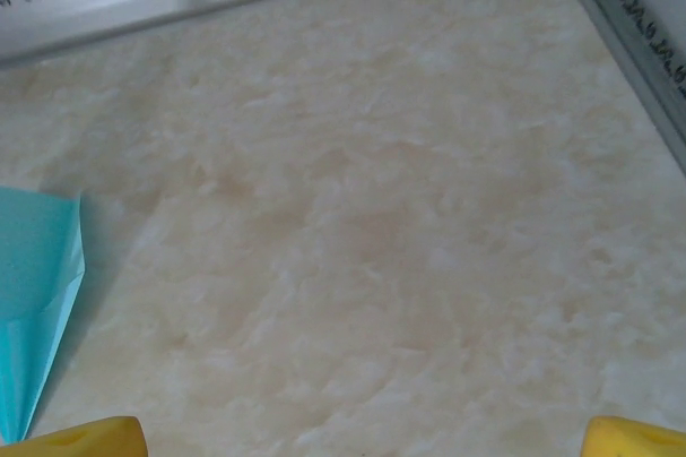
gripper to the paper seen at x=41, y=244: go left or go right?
Left
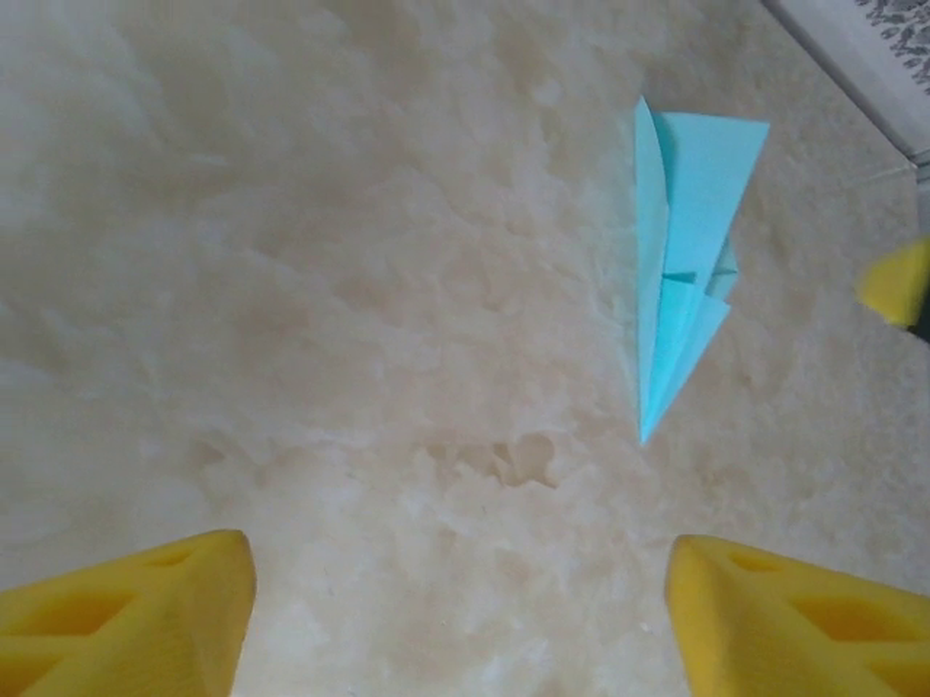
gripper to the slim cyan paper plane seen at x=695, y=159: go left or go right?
Right
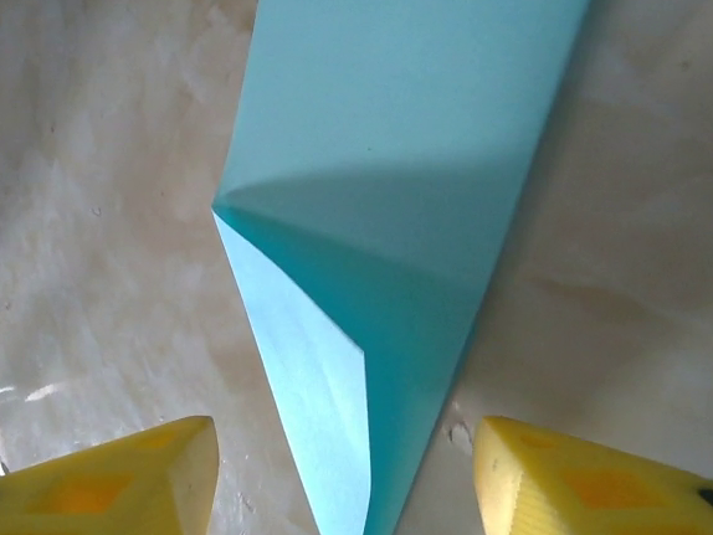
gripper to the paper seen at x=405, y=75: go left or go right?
Right
